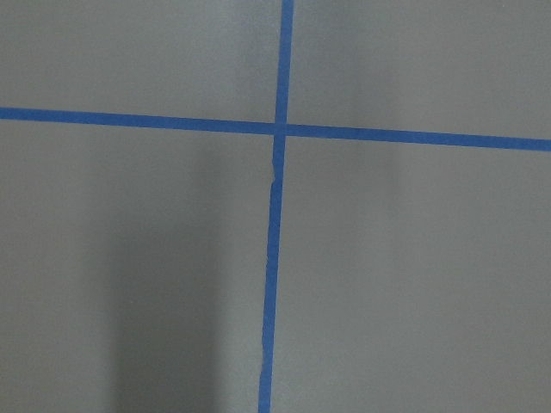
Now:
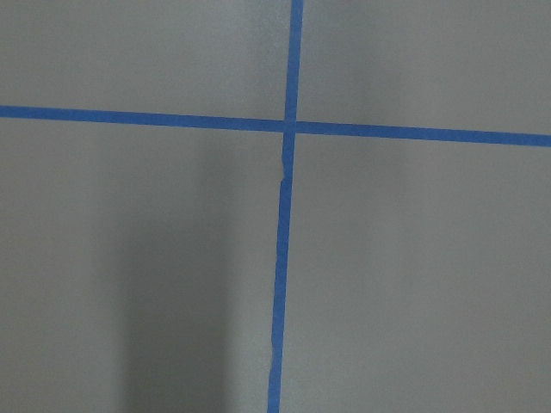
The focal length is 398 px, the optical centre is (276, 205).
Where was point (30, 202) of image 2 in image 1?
[19, 205]
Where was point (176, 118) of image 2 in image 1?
[167, 120]
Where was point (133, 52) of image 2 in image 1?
[123, 53]
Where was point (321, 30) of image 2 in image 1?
[311, 33]
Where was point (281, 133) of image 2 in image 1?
[271, 136]
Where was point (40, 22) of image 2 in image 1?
[29, 23]
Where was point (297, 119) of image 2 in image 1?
[287, 121]
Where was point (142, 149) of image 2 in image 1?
[132, 151]
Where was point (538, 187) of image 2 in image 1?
[525, 189]
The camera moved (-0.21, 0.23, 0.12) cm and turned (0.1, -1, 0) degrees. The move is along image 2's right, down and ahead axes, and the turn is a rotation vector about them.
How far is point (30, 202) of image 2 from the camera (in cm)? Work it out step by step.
Match in image 1: (19, 205)
Lens distortion: small
Without the rotation = (19, 205) rotated by (-0.1, 1, 0) degrees = (29, 206)
Shift in y = 206 − 202 = 4 px, too small to triangulate
Depth ≈ 33.4 cm
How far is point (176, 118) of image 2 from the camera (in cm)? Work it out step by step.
Match in image 1: (167, 120)
Lens distortion: small
Without the rotation = (167, 120) rotated by (-0.1, 1, 0) degrees = (174, 121)
Shift in y = 121 − 118 = 3 px, too small to triangulate
Depth ≈ 33.6 cm
